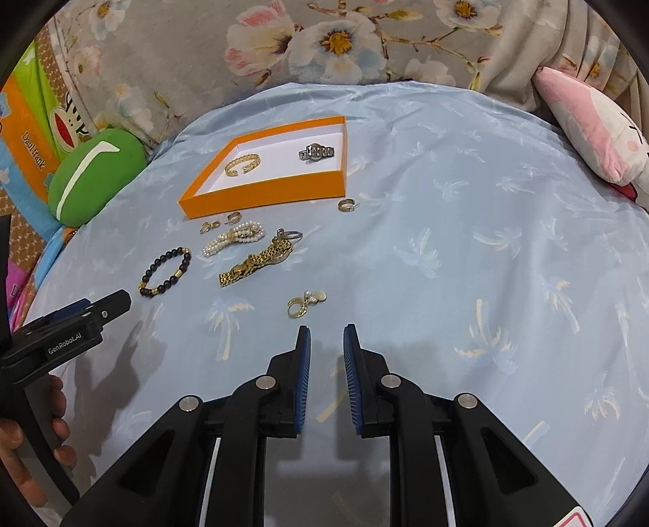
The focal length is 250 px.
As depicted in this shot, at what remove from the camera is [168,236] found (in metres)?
0.274

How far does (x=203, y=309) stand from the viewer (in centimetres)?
18.7

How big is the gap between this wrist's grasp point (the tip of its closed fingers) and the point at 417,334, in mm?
58

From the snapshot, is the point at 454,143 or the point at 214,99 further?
the point at 214,99

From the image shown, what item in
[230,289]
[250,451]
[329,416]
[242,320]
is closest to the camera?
[250,451]

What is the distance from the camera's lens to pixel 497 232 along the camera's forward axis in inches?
7.34

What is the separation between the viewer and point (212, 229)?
26.1 centimetres

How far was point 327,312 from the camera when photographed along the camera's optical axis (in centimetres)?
16.8

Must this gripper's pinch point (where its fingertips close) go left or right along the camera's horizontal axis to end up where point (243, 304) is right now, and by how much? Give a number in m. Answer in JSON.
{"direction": "left", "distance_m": 0.064}

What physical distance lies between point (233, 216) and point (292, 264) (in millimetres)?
117

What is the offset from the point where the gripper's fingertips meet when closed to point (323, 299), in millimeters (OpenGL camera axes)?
(-3, 18, -45)

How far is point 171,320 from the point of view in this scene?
7.26 inches

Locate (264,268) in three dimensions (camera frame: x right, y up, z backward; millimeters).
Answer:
(-51, 4, -206)

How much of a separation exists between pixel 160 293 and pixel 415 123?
42.6cm

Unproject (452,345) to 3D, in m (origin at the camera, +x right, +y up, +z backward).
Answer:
(0.077, -0.044, -0.135)

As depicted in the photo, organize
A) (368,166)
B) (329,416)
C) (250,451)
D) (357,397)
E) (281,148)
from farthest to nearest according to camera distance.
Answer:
1. (281,148)
2. (368,166)
3. (329,416)
4. (357,397)
5. (250,451)

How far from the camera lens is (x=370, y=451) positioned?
0.106 metres

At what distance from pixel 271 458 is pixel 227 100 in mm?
704

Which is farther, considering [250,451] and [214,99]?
[214,99]

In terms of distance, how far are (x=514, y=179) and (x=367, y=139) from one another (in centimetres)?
21.9

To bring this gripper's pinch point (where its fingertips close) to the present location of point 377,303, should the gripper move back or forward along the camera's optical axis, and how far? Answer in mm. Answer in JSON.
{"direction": "forward", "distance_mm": 36}

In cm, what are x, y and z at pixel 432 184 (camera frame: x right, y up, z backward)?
(11.5, 9.7, -24.6)

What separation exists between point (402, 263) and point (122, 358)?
0.260 meters

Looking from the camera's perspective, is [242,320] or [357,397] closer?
[357,397]

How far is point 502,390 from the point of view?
0.108 meters

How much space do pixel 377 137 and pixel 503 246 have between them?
252 millimetres

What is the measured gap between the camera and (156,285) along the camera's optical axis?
0.716 ft
